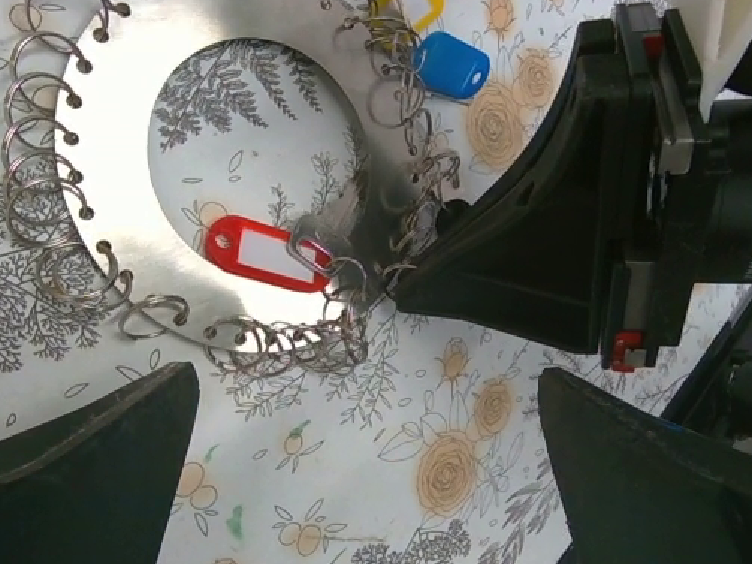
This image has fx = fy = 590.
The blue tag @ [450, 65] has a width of 2.3 centimeters.
